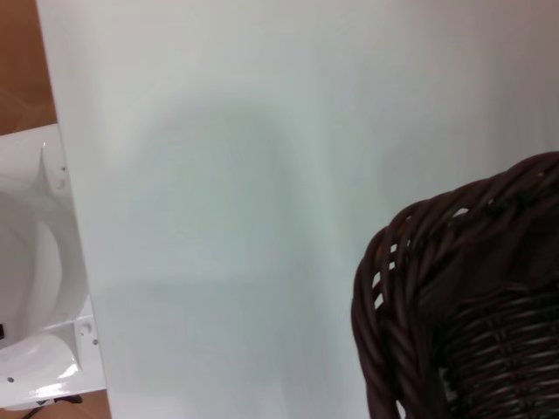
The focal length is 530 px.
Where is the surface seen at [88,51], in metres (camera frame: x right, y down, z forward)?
(-0.095, -0.078, 0.259)

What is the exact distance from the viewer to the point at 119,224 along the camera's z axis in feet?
0.839

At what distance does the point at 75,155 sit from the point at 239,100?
0.084 m

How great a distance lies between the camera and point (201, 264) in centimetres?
25.2

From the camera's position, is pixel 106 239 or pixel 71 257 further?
pixel 71 257

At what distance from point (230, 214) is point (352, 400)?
103 mm

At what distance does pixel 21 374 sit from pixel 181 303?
586 millimetres

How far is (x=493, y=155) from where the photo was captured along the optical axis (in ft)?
0.803

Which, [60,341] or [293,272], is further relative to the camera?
[60,341]

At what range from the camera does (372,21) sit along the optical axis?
0.822 feet

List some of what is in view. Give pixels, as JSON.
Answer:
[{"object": "brown basket", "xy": [437, 263]}]

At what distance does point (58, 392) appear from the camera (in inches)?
28.96

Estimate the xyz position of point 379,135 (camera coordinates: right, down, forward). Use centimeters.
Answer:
(4.4, -3.5, 24.9)

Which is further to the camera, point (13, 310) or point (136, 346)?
point (13, 310)

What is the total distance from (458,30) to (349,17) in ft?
0.167

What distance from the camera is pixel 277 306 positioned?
0.819 ft

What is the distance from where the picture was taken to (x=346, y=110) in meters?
0.250

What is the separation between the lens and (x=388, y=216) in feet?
0.811
